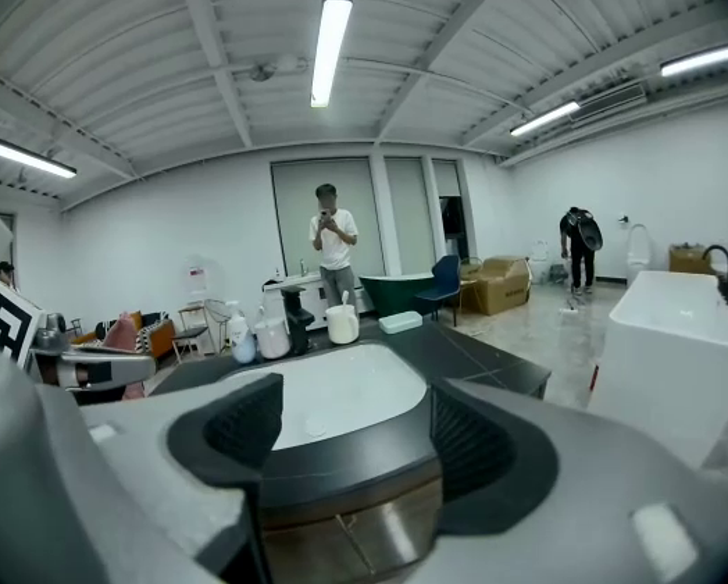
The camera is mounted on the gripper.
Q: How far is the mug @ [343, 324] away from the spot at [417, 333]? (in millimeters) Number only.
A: 211
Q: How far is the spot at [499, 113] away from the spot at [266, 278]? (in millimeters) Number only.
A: 4286
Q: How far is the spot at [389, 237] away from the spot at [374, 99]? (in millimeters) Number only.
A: 1949
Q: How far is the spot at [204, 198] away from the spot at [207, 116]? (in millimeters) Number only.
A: 1124
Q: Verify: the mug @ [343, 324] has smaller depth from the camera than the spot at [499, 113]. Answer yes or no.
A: yes
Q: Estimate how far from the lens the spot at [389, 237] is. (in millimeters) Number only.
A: 3183
